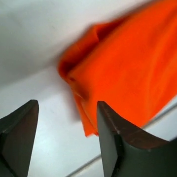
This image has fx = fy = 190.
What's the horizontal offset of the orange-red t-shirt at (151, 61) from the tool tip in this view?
9.4 centimeters to the right.
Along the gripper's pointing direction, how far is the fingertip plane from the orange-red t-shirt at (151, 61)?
Approximately 7.8 centimeters.
